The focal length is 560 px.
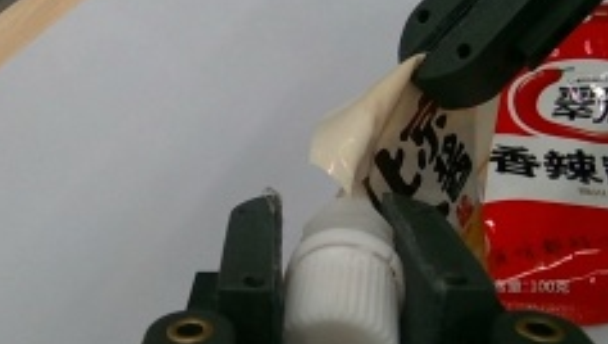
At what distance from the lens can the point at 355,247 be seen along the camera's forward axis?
9.2 centimetres

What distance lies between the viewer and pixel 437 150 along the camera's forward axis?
14.5cm

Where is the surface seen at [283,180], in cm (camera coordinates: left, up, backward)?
(1.2, -0.6, -31.4)

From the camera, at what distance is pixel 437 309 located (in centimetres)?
7.5

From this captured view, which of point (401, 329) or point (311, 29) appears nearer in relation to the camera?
point (401, 329)

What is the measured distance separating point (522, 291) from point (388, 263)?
175 millimetres

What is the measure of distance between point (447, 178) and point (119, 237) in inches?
8.08

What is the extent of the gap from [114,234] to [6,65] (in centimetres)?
19.0

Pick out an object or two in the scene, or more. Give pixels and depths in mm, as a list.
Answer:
- pouch [427, 160]: 144 mm
- white screw cap [342, 314]: 82 mm

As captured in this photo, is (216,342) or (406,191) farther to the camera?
(406,191)

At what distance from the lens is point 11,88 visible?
38.4cm

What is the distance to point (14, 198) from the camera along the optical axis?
0.32m

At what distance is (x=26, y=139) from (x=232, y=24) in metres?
0.16

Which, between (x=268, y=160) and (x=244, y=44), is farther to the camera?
(x=244, y=44)

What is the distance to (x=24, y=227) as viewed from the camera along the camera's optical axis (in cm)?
30.8

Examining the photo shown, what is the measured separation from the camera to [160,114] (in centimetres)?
35.6

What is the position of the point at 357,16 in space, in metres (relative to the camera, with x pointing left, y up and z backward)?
(-0.037, 0.108, -0.401)

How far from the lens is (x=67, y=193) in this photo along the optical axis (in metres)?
0.32
